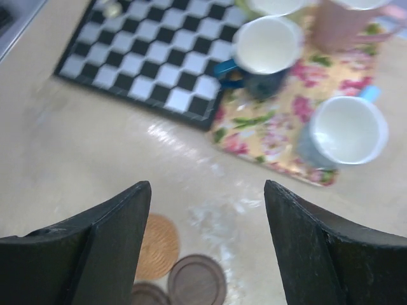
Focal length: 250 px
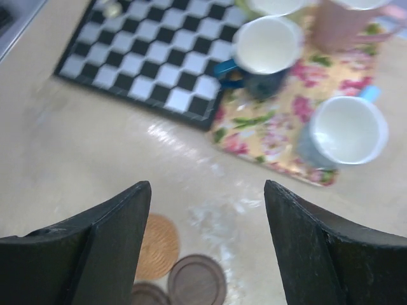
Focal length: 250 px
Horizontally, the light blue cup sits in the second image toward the right.
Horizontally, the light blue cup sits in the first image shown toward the right.
